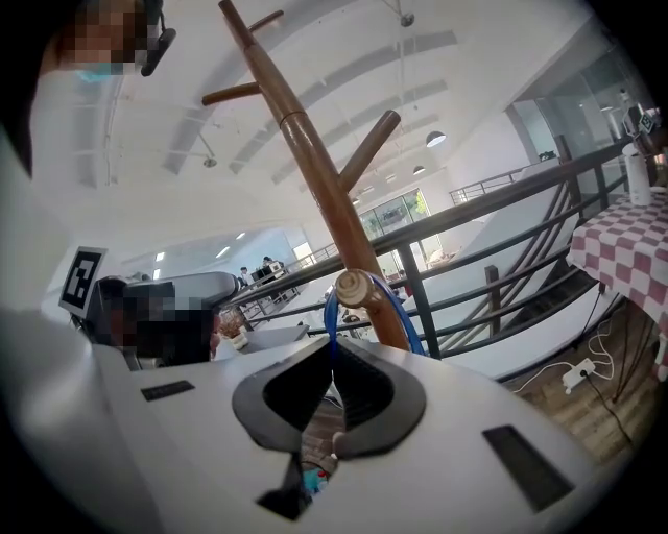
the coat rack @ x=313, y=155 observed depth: 0.13 m
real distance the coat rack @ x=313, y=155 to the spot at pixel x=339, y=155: 5.36 m
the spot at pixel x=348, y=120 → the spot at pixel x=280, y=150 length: 1.81 m
